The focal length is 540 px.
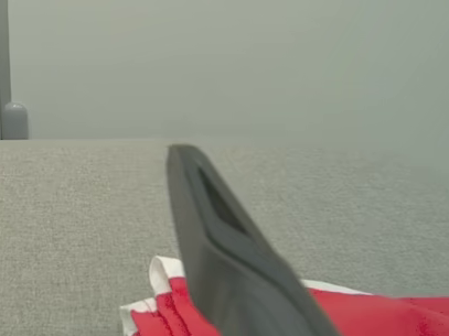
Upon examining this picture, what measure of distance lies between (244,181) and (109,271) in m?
0.161

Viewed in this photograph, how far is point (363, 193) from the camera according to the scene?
1.603 feet

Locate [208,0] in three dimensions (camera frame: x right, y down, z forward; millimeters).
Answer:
(-21, -237, 793)

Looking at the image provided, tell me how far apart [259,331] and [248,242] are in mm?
15

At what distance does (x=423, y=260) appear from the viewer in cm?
41.9

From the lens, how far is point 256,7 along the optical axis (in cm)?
81.6

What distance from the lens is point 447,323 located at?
0.904ft

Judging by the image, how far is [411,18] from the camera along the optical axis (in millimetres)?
882

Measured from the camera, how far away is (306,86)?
90.4 cm

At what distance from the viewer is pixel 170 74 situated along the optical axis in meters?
0.839

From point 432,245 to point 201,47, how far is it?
481 millimetres

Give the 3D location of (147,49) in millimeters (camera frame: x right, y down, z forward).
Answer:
(-109, -176, 810)

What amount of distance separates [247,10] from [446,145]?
0.408 m

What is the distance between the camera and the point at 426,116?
0.978m

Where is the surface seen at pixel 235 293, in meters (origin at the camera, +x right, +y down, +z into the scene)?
(0.001, 0.018, 0.083)

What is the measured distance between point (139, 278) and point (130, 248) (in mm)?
27

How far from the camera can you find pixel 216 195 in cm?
9.7
